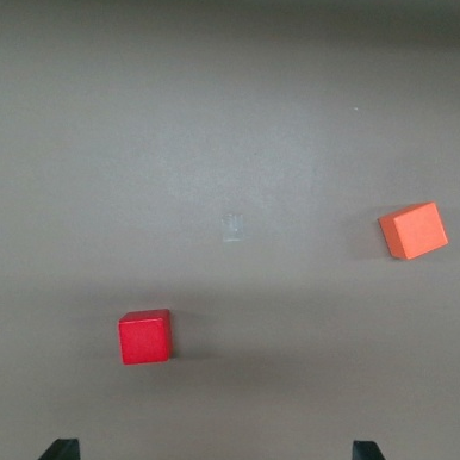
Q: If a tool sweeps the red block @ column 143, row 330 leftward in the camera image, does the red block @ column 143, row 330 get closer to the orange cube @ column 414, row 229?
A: no
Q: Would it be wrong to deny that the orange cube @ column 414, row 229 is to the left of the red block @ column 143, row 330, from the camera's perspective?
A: no
